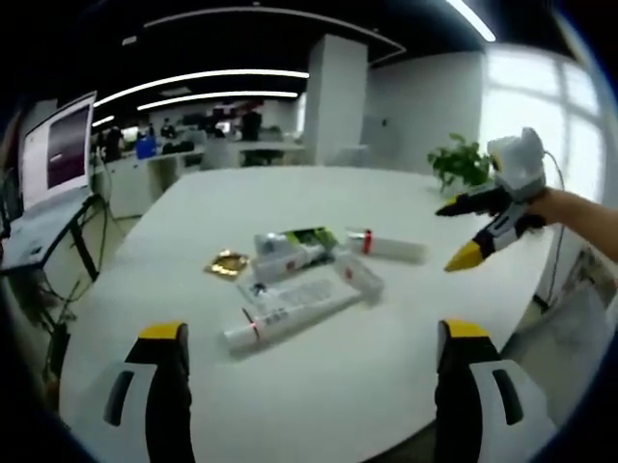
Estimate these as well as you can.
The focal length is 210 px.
Operator: I need to know if the surface at (455, 235) is closer than 240 millimetres to the camera. Yes or no?
Robot: No
Operator: If you measured straight from the white counter at pixel (386, 386) to the surface at (356, 344) with a ruler, what would you get? Measure in millimeters.
Robot: 64 millimetres
Operator: Guess how far the surface at (322, 322) is from the lens. Measure in millimeters.
Robot: 241 millimetres
Operator: How far would I have to move to get from the surface at (455, 235) to the surface at (378, 391) in a straight line? Measure in millimeters.
Robot: 509 millimetres
